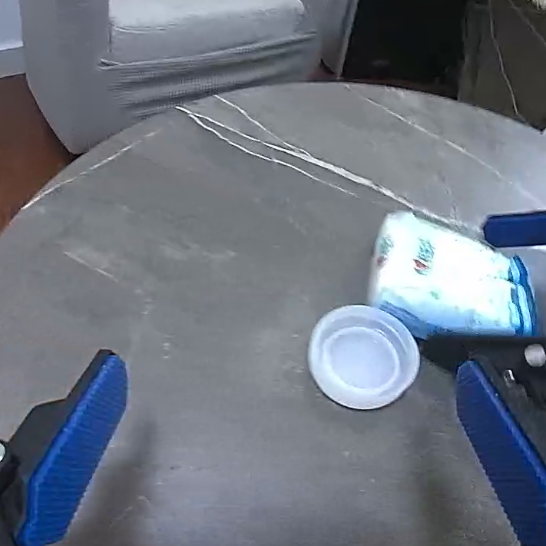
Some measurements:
how wide the white lid is? Answer in a sentence. -> My estimate is 41 mm.
The grey armchair near (110, 60) or the white lid, which one's closer? Answer in a sentence. -> The white lid is closer to the camera.
